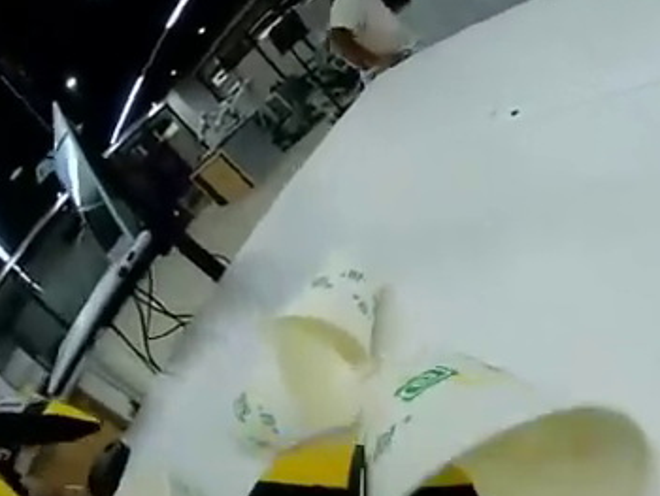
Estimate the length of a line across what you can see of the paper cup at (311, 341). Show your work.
Real span ≈ 6.5 cm
Opposite edges: (271, 337), (370, 347)
Span in pixels = √((370 − 271)² + (347 − 337)²) = 100 px
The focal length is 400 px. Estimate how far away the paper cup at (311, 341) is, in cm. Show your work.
Distance from the camera = focal length × real span / span in pixels = 400 × 6.5 / 100 = 26.0 cm
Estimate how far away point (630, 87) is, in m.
0.300
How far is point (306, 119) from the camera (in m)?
5.142
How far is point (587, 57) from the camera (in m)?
0.396
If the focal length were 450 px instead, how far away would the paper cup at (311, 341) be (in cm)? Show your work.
Distance from the camera = focal length × real span / span in pixels = 450 × 6.5 / 100 = 29.2 cm
